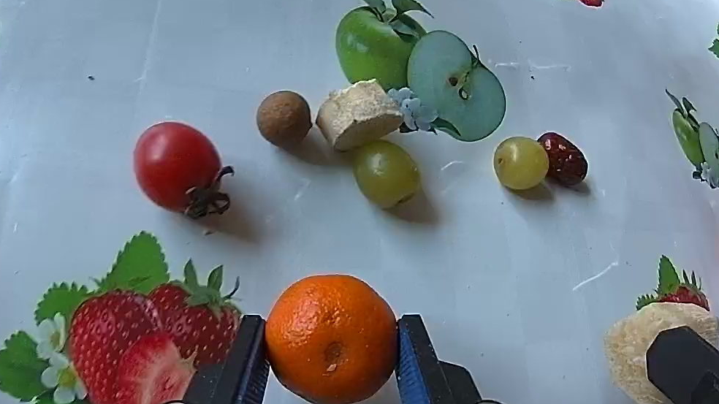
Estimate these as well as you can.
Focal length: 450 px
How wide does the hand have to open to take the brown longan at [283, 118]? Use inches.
Roughly 0.8in.
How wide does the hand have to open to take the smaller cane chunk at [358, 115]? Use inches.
Roughly 1.2in.
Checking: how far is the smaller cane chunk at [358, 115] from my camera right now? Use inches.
Roughly 6.3in.
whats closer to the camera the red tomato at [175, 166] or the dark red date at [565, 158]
The red tomato is nearer the lens.
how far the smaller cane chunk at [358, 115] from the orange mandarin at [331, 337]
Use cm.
Approximately 8.5cm.
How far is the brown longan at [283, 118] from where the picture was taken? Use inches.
Somewhere near 6.4in.
